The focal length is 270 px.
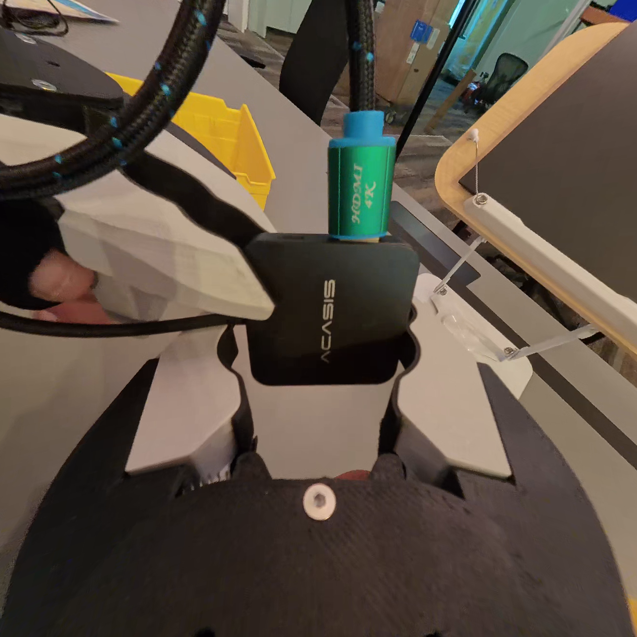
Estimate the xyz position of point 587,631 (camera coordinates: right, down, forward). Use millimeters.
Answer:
(40, 46, 39)

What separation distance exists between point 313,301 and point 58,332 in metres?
0.081

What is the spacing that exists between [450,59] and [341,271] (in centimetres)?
626.6

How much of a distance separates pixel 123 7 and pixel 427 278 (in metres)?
1.308

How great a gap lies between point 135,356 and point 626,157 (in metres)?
0.503

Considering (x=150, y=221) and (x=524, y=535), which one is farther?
(x=150, y=221)

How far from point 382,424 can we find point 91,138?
101 millimetres

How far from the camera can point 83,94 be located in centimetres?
9.7

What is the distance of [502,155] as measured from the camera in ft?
0.929

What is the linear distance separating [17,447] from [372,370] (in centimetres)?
27.2

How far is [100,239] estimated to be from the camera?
6.7 cm

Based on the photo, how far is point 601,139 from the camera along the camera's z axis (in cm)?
25.8

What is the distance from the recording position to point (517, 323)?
47.9cm

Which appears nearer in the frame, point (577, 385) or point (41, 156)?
point (41, 156)

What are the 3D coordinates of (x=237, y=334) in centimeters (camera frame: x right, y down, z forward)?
(-9.3, 1.8, 30.4)

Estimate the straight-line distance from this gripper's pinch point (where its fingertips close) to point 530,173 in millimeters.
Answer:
280

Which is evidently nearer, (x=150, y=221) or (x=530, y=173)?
(x=150, y=221)

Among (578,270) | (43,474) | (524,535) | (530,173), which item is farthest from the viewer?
(530,173)

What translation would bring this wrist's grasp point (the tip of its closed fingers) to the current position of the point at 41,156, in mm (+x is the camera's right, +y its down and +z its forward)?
(-74, -28, -81)

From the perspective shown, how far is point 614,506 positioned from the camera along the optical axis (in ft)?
1.045

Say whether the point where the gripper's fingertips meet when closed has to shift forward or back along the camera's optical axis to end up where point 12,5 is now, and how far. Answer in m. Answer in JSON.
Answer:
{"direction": "forward", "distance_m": 0.442}

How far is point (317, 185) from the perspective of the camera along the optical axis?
21.88 inches

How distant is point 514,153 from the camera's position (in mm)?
280

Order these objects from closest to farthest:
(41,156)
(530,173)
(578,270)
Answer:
1. (41,156)
2. (578,270)
3. (530,173)

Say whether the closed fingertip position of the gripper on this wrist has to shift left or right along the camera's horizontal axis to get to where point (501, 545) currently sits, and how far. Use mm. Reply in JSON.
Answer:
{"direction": "right", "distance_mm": 30}

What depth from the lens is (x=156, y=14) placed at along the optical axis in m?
0.925

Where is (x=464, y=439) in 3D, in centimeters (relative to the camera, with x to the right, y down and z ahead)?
(3.5, 2.9, 6.5)
